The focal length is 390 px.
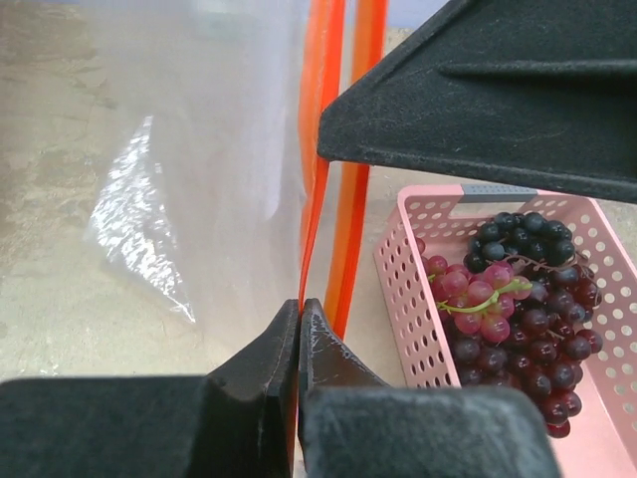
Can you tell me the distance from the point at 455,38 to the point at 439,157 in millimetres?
27

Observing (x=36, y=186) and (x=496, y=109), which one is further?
(x=36, y=186)

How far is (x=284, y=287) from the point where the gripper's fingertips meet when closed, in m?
0.186

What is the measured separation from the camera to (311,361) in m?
0.086

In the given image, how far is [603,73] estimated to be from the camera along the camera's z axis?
0.073m

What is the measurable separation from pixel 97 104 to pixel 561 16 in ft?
1.348

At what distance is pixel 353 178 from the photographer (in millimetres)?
126

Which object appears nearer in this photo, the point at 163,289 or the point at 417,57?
the point at 417,57

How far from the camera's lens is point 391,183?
41.9cm

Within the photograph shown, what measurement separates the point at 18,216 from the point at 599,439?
1.707 ft

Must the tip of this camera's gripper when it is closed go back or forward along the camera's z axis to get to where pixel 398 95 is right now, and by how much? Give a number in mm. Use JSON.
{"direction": "back", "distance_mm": 53}

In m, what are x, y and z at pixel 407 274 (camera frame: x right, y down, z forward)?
(0.064, 0.024, 0.296)

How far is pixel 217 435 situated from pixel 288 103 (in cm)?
43.9

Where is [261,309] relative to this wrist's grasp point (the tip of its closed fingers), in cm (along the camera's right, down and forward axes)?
(-4.3, 3.0, 16.9)

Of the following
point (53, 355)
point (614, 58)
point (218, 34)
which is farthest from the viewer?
point (218, 34)

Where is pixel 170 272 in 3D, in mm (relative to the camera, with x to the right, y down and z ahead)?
(-124, 24, 314)

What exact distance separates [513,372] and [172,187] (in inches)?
12.96

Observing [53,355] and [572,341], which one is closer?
[53,355]

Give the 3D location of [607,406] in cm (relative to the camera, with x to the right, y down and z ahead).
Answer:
(25.7, 14.9, 34.6)

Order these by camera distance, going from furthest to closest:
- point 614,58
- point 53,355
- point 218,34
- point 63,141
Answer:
point 218,34, point 63,141, point 53,355, point 614,58

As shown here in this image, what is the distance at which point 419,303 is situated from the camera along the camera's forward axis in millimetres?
279

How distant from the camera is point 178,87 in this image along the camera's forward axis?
411 millimetres

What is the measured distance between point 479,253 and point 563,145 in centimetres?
28.7

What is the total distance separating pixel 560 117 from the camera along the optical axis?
81mm

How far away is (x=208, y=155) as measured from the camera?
14.88 inches

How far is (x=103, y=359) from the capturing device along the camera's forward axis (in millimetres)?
271

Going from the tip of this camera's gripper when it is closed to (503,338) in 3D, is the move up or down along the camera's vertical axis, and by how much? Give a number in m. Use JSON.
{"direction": "down", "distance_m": 0.041}
